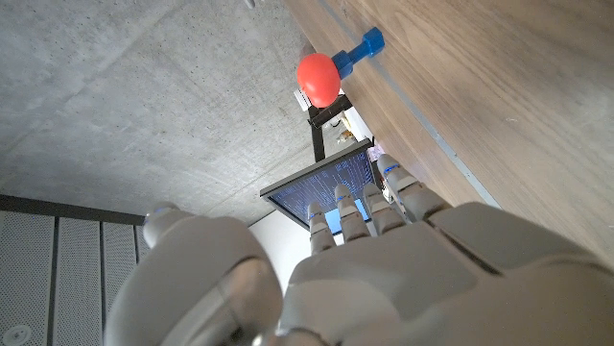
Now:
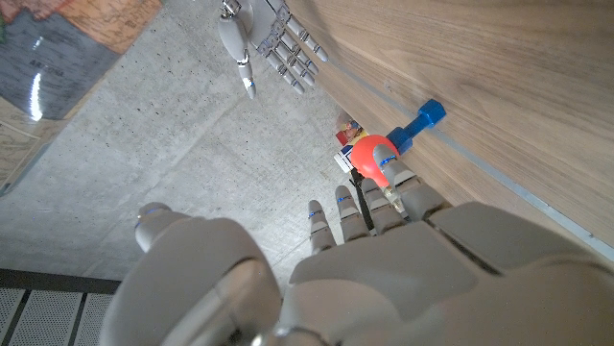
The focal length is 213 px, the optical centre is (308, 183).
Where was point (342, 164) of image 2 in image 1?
[301, 103]
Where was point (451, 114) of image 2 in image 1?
[388, 46]
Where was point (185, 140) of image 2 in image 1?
[115, 40]
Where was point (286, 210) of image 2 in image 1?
[241, 143]
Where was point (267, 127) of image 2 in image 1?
[221, 43]
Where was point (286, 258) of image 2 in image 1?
[239, 192]
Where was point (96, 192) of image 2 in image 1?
out of view
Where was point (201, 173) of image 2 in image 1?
[140, 86]
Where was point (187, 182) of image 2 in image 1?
[122, 94]
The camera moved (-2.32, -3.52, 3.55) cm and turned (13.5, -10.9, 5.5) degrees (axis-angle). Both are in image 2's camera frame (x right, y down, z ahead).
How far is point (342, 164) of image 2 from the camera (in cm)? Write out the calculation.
Same point in image 1: (301, 103)
Lens distortion: small
Corrected for the turn = (301, 103) rotated by (-13.5, 10.9, -5.5) degrees = (336, 155)
Shift in y = 155 − 164 = -9 px, too small to triangulate
Depth by eye ≈ 110.3 cm
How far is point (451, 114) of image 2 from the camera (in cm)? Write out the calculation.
Same point in image 1: (388, 46)
Lens distortion: small, but non-square pixels can throw off triangulation
Depth by eye ≈ 24.5 cm
